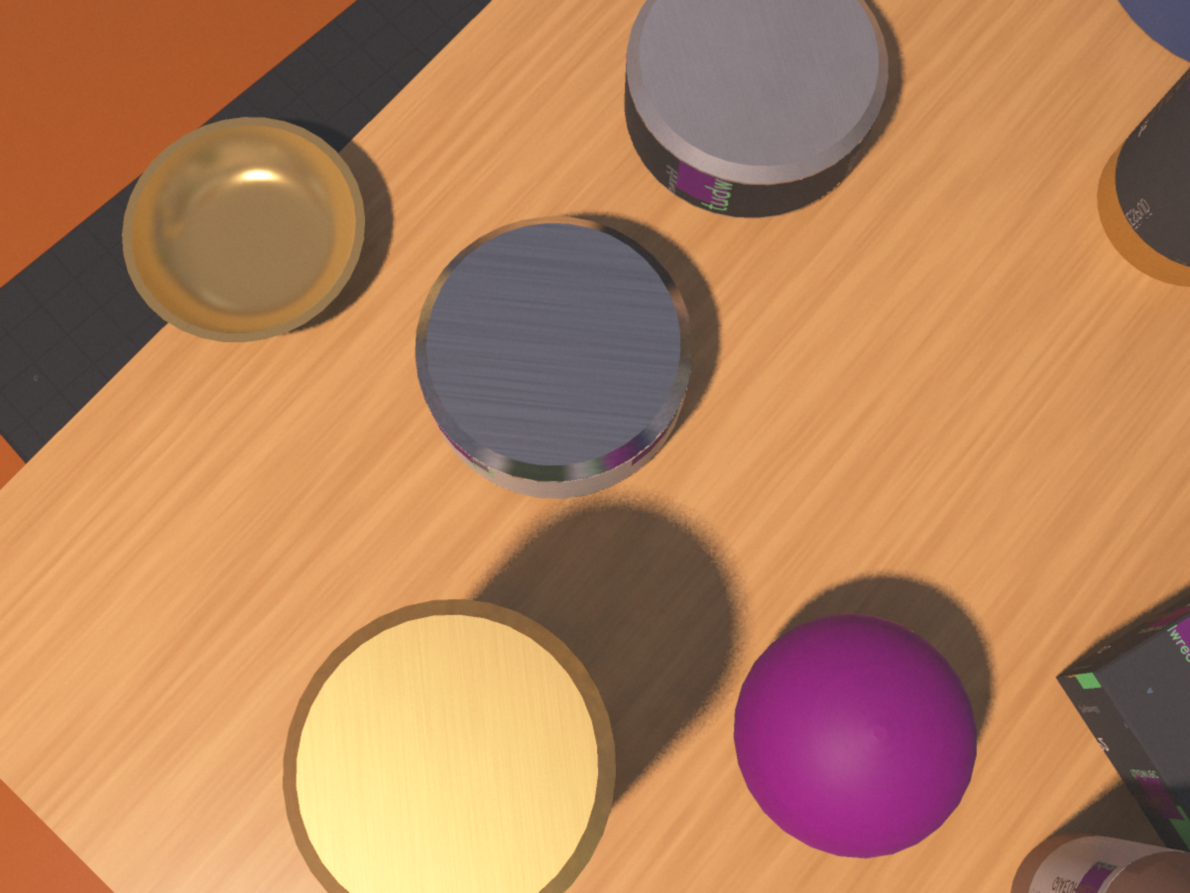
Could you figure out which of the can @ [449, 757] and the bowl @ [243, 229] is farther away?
The bowl.
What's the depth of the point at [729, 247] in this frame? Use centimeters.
About 41.2 cm.
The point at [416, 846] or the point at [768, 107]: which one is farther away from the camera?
The point at [768, 107].
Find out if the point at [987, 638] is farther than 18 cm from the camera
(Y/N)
Y.
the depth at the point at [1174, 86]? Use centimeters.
About 37.0 cm.
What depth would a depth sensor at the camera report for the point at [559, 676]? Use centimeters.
About 27.0 cm.
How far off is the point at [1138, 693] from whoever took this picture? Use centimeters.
About 34.8 cm.
